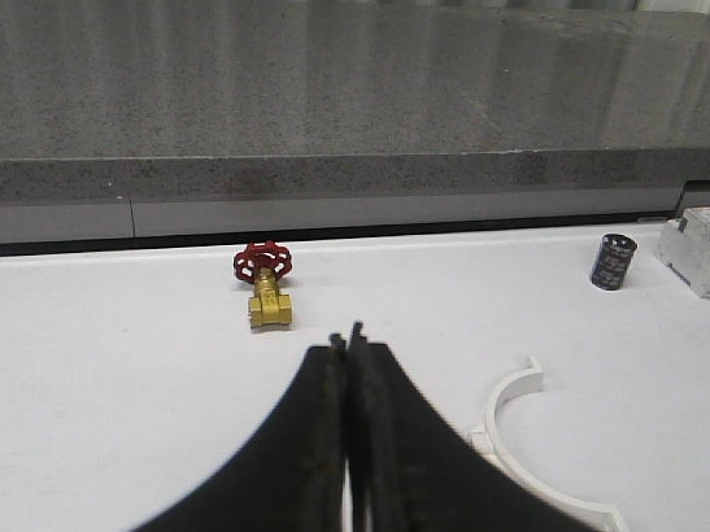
pixel 142,222 depth from viewpoint: 599 mm.
further back: pixel 317,434 or pixel 144,70: Pixel 144,70.
pixel 62,122-pixel 226,392 closer to camera: Pixel 226,392.
